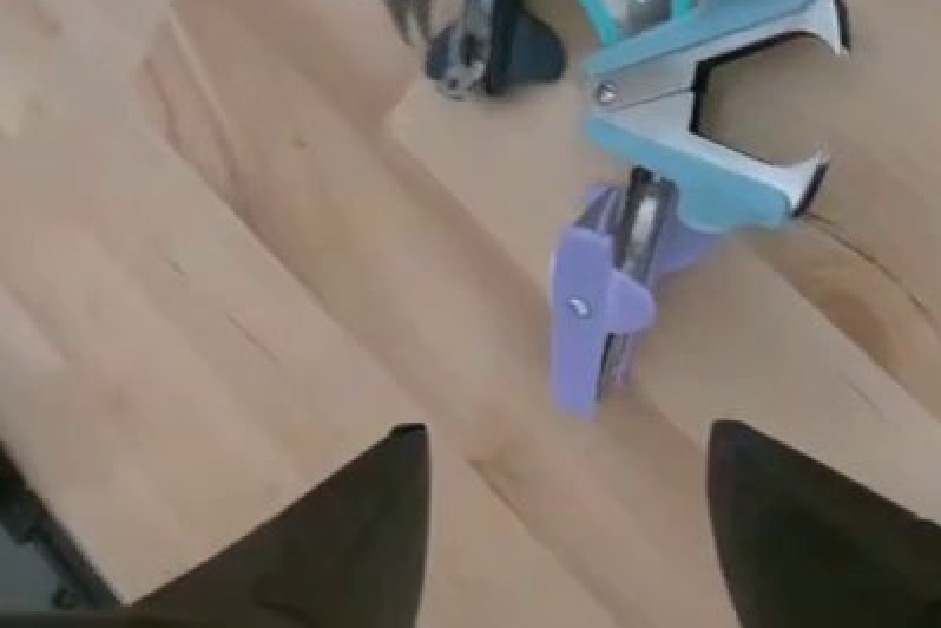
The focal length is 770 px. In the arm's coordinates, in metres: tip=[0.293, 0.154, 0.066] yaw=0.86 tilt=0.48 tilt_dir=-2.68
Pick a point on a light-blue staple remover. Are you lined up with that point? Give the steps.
Light-blue staple remover: pixel (770, 1)
Spot straight below the gripper: (694, 350)
Error right in the picture ~ 0.016 m
Error up in the picture ~ 0.070 m
Picture right, in the arm's axes = (cos(yaw), sin(yaw)) = (cos(0.86), sin(0.86)) = (0.652, 0.758)
Picture up, in the arm's axes = (-sin(yaw), cos(yaw)) = (-0.758, 0.652)
Move = error right * picture right + error up * picture up = 0.016 * (0.652, 0.758) + 0.070 * (-0.758, 0.652) = (-0.043, 0.058) m
Target = tip + move = (0.293, 0.154) + (-0.043, 0.058) = (0.250, 0.212) m
Length of the move = sqrt((-0.043)**2 + 0.058**2) = 0.072 m
Lined up (within 0.02 m)? 0.072 >= 0.02, so no
